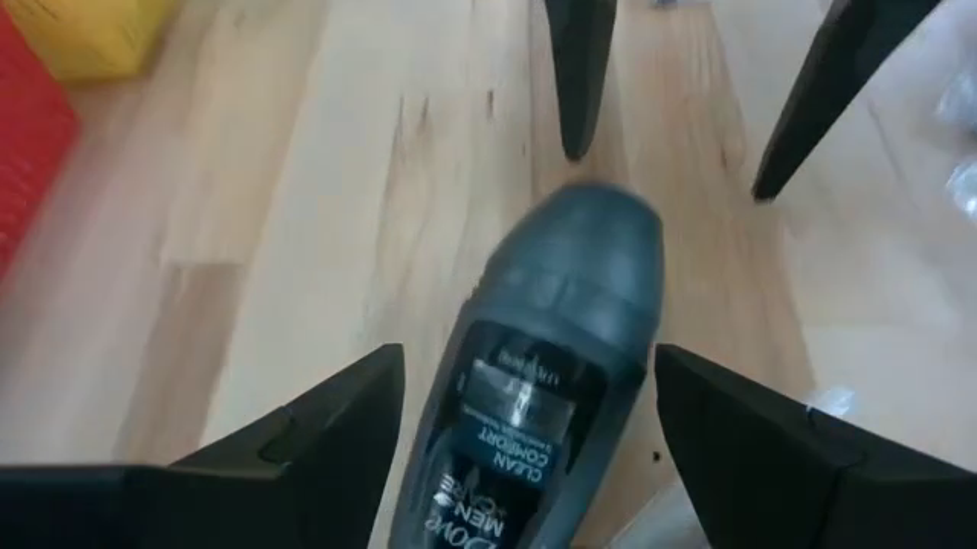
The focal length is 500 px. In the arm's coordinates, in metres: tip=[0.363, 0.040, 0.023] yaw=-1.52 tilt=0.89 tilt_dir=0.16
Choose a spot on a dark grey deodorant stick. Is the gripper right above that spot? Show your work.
Dark grey deodorant stick: at (533, 380)
Spot straight below the gripper: (537, 365)
Offset right in the picture ≈ -0.001 m
Offset up in the picture ≈ -0.006 m
Picture right, in the arm's axes = (cos(yaw), sin(yaw)) = (cos(-1.52), sin(-1.52)) = (0.051, -0.999)
Picture up, in the arm's axes = (-sin(yaw), cos(yaw)) = (0.999, 0.051)
Move = offset right × picture right + offset up × picture up = -0.001 × (0.051, -0.999) + (-0.006) × (0.999, 0.051) = (-0.006, 0.001) m
Target = tip + move = (0.363, 0.040) + (-0.006, 0.001) = (0.357, 0.041) m
Distance to move = √((-0.006)² + 0.001²) = 0.006 m
Lined up (within 0.02 m)? 0.006 < 0.02, so yes
